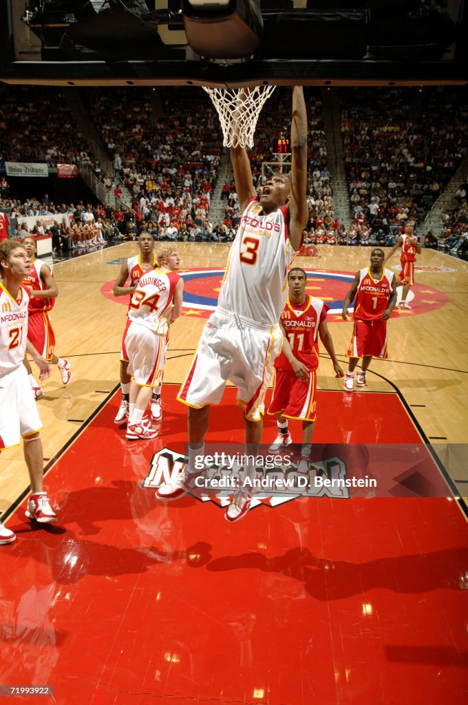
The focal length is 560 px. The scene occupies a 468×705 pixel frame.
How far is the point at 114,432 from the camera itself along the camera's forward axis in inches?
209

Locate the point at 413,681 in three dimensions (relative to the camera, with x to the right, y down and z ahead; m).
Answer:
(0.84, 1.53, 2.62)

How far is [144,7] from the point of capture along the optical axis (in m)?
3.88

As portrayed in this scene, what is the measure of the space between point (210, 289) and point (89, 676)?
408 inches

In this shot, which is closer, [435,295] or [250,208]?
[250,208]

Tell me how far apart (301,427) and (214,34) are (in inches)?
137

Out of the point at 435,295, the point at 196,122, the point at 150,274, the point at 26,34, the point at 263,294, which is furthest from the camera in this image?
the point at 196,122

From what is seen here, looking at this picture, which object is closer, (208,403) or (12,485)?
(208,403)

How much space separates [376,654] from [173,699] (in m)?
1.01

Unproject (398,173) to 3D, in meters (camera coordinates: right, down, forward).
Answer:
(7.52, -8.18, 25.78)

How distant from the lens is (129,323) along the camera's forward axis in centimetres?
526

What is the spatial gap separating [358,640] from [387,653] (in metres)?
0.15

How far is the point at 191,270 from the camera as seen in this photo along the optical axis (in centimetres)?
1502

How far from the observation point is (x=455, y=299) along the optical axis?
1243 cm

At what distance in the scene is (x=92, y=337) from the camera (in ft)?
28.9

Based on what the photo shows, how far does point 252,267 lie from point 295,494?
1.91 metres

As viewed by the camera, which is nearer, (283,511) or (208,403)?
(208,403)

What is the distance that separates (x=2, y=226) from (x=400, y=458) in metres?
11.1

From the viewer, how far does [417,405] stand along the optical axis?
246 inches

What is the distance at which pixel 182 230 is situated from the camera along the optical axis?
24.0 metres

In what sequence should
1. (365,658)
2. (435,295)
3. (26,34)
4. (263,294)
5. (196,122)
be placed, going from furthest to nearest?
(196,122)
(435,295)
(26,34)
(263,294)
(365,658)

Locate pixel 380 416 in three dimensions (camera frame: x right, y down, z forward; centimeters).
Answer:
(152, 67, 583)

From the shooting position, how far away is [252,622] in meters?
2.95
